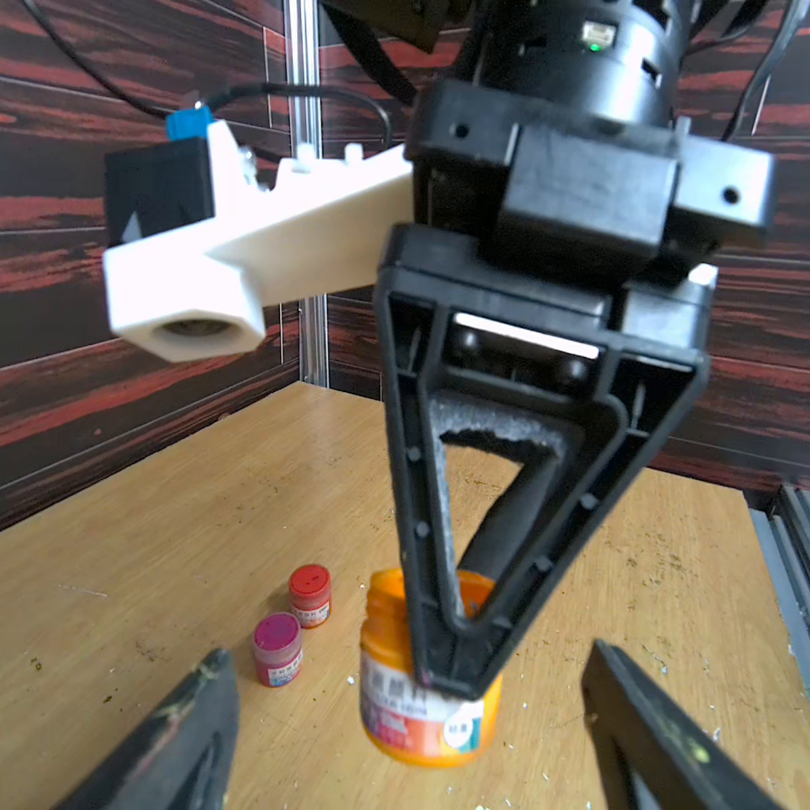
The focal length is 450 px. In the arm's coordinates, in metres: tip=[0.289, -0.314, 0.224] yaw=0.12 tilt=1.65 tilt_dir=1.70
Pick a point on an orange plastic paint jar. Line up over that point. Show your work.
Orange plastic paint jar: pixel (433, 722)
Spot straight below the gripper: (406, 672)
Offset right in the picture ≈ 0.006 m
Offset up in the picture ≈ -0.003 m
Picture right, in the arm's axes = (cos(yaw), sin(yaw)) = (cos(0.12), sin(0.12)) = (0.993, 0.120)
Picture up, in the arm's axes = (-sin(yaw), cos(yaw)) = (-0.120, 0.993)
Move = offset right × picture right + offset up × picture up = 0.006 × (0.993, 0.120) + (-0.003) × (-0.120, 0.993) = (0.006, -0.002) m
Goal = tip + move = (0.289, -0.314) + (0.006, -0.002) = (0.295, -0.316) m
Distance to move = √(0.006² + (-0.002)²) = 0.006 m
Lined up already (within 0.02 m)? 0.006 < 0.02, so yes
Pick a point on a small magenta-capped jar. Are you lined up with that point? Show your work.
Small magenta-capped jar: pixel (277, 649)
Spot straight below the gripper: (406, 672)
Offset right in the picture ≈ -0.084 m
Offset up in the picture ≈ 0.156 m
Picture right, in the arm's axes = (cos(yaw), sin(yaw)) = (cos(0.12), sin(0.12)) = (0.993, 0.120)
Picture up, in the arm's axes = (-sin(yaw), cos(yaw)) = (-0.120, 0.993)
Move = offset right × picture right + offset up × picture up = -0.084 × (0.993, 0.120) + 0.156 × (-0.120, 0.993) = (-0.102, 0.145) m
Goal = tip + move = (0.289, -0.314) + (-0.102, 0.145) = (0.187, -0.169) m
Distance to move = √((-0.102)² + 0.145²) = 0.177 m
Lined up (within 0.02 m)? 0.177 ≥ 0.02, so no
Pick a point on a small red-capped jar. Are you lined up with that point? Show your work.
Small red-capped jar: pixel (310, 595)
Spot straight below the gripper: (406, 672)
Offset right in the picture ≈ -0.071 m
Offset up in the picture ≈ 0.204 m
Picture right, in the arm's axes = (cos(yaw), sin(yaw)) = (cos(0.12), sin(0.12)) = (0.993, 0.120)
Picture up, in the arm's axes = (-sin(yaw), cos(yaw)) = (-0.120, 0.993)
Move = offset right × picture right + offset up × picture up = -0.071 × (0.993, 0.120) + 0.204 × (-0.120, 0.993) = (-0.095, 0.194) m
Goal = tip + move = (0.289, -0.314) + (-0.095, 0.194) = (0.194, -0.120) m
Distance to move = √((-0.095)² + 0.194²) = 0.216 m
Lined up (within 0.02 m)? 0.216 ≥ 0.02, so no
